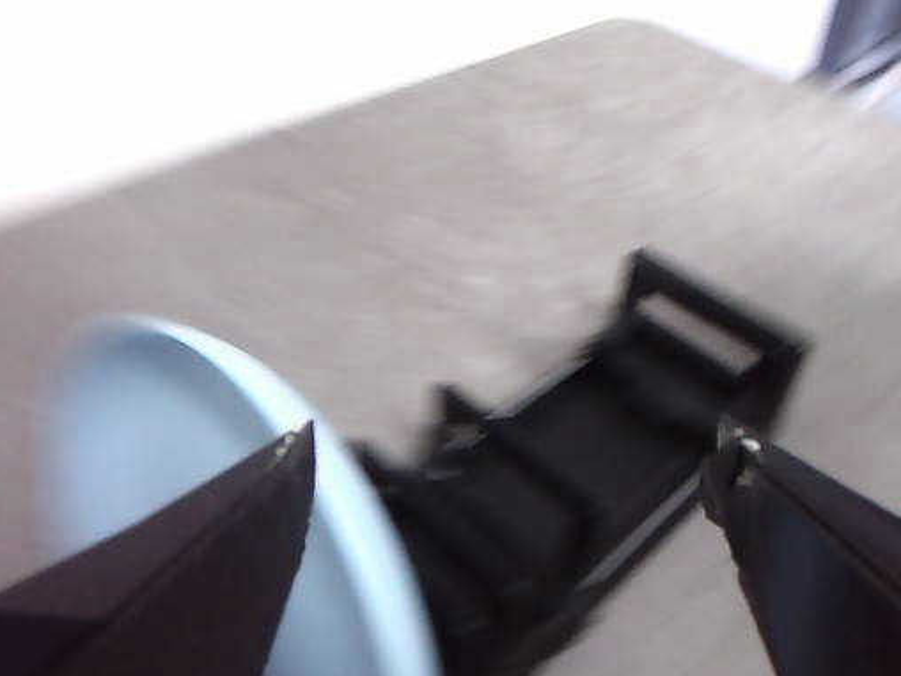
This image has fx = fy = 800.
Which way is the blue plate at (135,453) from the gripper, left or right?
left
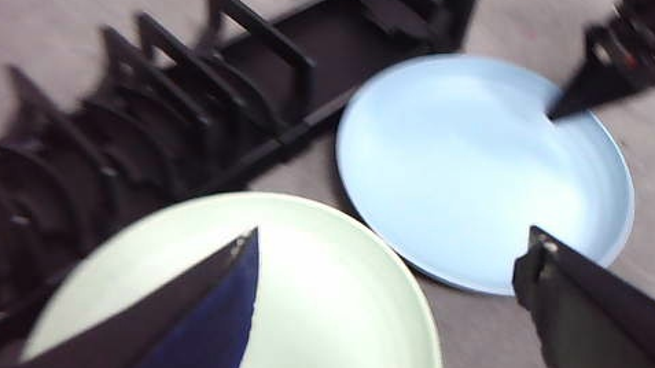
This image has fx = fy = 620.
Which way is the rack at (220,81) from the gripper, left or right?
left
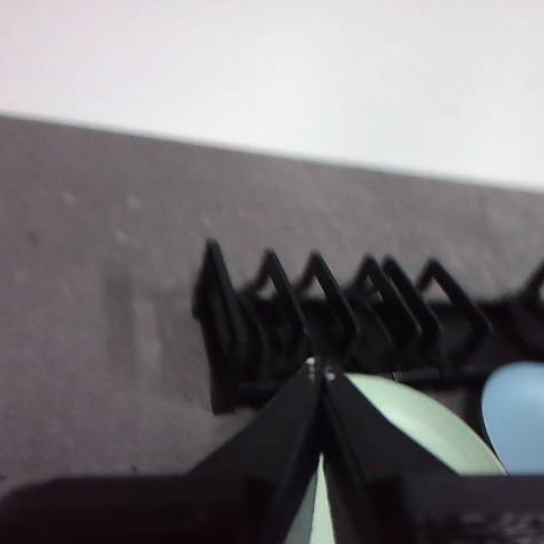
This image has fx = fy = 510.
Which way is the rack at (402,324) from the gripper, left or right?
right
